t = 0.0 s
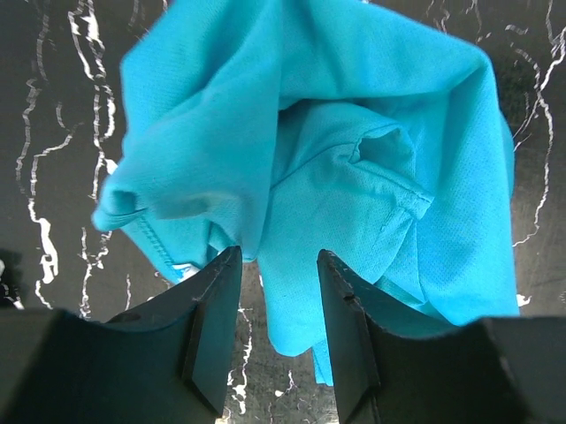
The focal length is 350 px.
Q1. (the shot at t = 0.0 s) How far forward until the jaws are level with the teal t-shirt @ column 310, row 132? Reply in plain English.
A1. Along the tool axis, the teal t-shirt @ column 310, row 132 sits beyond the tool tip by 64 mm.

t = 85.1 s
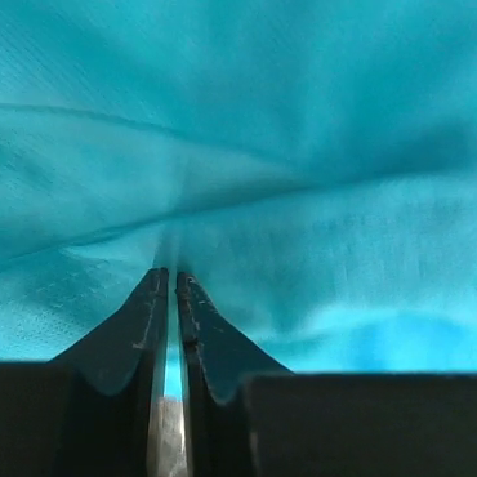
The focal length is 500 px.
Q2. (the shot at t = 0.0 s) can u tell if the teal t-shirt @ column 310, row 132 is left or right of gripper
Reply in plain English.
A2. To center on the teal t-shirt @ column 310, row 132, the arm must translate right.

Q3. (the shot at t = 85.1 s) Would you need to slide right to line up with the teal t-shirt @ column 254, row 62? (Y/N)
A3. Y

